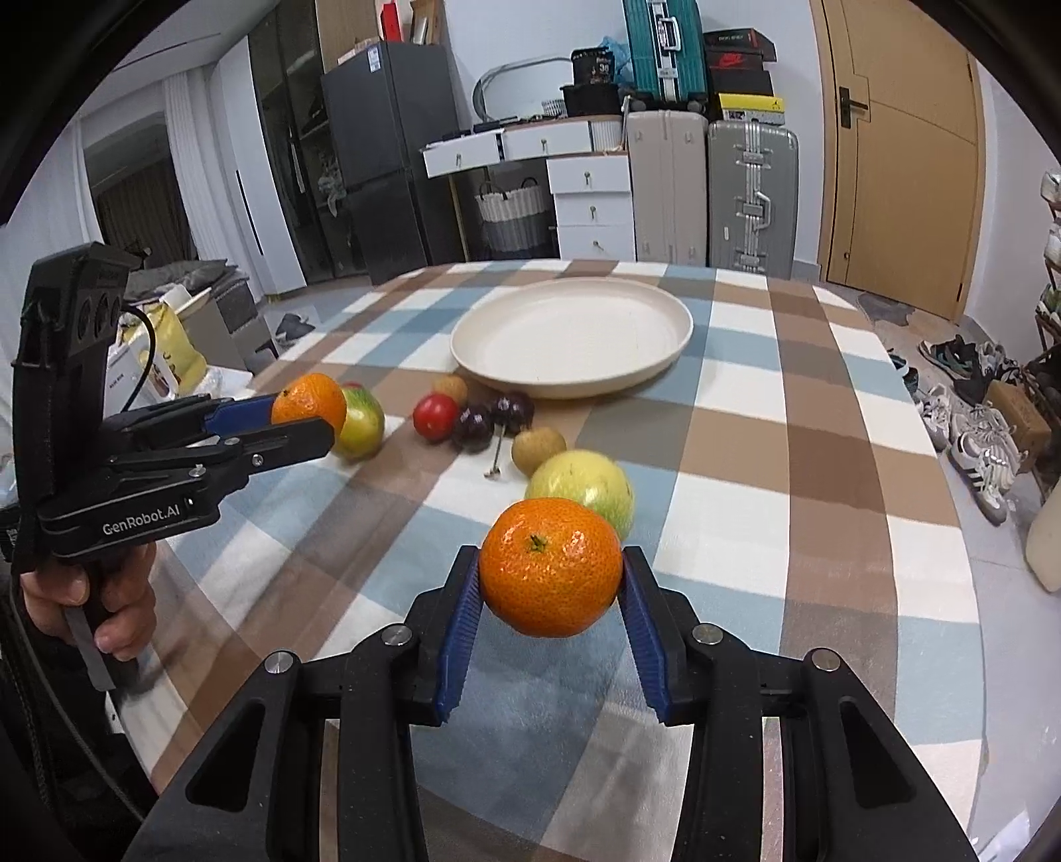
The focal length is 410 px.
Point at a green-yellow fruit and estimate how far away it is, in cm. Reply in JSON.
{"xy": [583, 477], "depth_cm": 15.8}
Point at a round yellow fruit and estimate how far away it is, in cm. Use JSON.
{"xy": [536, 444], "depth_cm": 21.1}
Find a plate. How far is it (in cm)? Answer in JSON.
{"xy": [569, 336], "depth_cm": 34.0}
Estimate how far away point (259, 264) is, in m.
2.414
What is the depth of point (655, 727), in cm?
12.4
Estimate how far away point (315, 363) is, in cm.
40.1
